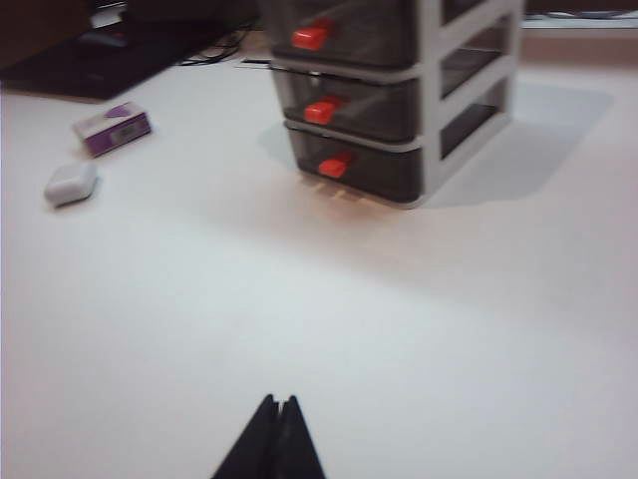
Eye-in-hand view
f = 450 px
**Left or right: where is the drawer at (382, 174) relative to the jaws?**
Right

**Estimate how far from the lens the drawer at (382, 174) is.**
12.9 inches

